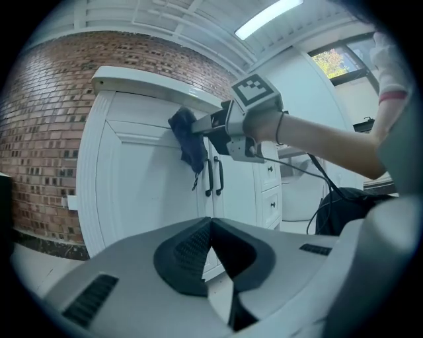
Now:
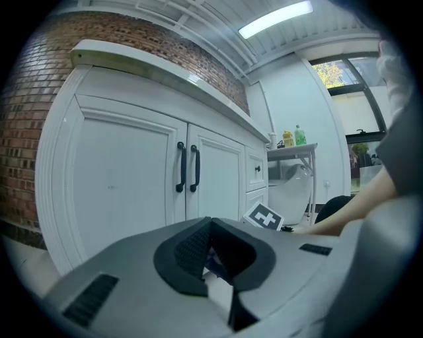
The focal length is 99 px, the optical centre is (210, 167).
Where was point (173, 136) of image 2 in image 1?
hidden
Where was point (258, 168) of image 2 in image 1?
[270, 168]
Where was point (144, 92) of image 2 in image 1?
[169, 114]
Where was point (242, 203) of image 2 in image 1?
[258, 202]
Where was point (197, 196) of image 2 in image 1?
[221, 199]
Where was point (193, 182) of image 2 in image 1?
[219, 187]
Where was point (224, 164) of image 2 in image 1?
[241, 169]
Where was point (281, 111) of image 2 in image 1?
[287, 107]
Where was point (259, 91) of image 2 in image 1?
hidden
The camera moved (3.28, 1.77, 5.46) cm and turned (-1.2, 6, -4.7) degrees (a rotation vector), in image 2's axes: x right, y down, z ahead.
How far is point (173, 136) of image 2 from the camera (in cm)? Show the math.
Same point in image 1: hidden, so can't triangulate
Depth by eye ~ 23.8 cm
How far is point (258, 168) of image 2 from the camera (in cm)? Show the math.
Same point in image 1: (270, 168)
Lens distortion: too large to triangulate
Depth by eye ~ 54.8 cm
